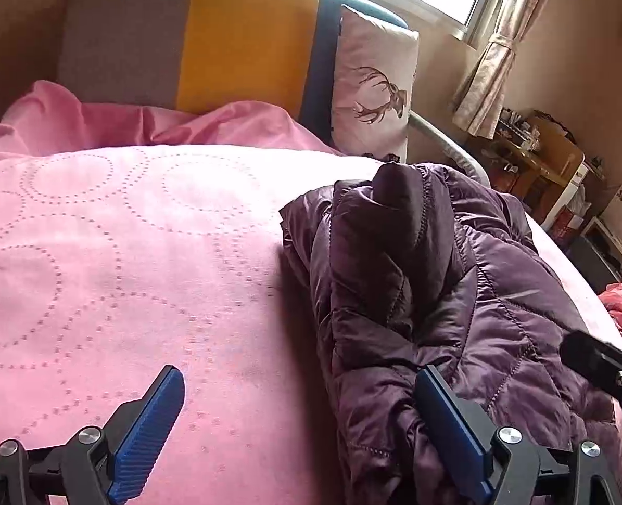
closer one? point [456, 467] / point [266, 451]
point [456, 467]

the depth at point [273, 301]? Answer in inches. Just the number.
8.9

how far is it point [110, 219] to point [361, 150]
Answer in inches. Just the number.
32.9

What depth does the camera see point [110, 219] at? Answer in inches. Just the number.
9.3

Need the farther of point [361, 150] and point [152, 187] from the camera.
point [361, 150]

